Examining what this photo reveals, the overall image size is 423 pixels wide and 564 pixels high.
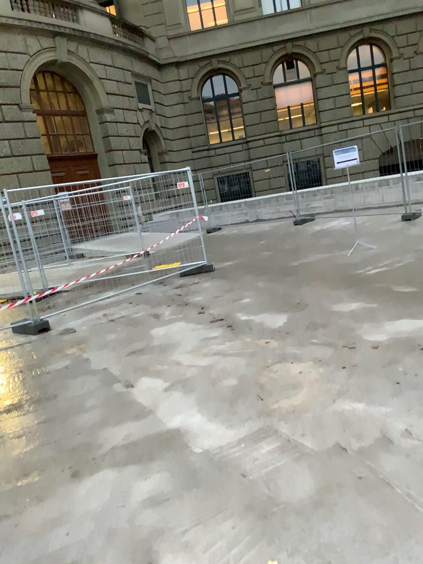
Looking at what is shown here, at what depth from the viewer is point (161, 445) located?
9.32 ft

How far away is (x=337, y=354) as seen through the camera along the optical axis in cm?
377

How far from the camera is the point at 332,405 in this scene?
2.96 meters

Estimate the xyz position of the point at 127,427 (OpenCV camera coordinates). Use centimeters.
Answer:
(-56, 102, 315)

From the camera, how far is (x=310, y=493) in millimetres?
2164

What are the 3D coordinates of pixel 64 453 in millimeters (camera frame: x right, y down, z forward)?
(-925, 1124, 2951)

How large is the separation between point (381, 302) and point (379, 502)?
3203 mm

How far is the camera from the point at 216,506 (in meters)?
2.19

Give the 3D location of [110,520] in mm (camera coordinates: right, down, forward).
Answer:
(-477, 1161, 2223)

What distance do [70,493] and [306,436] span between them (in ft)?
4.36

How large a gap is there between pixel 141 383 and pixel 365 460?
2.06 m

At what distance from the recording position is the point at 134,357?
15.0 ft

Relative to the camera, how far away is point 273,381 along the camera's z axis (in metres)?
3.49

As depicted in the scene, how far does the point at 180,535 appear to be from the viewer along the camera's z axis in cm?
204

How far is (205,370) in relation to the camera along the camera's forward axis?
3.94 m

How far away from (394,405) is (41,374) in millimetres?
3247

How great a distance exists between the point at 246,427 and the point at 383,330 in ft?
5.94
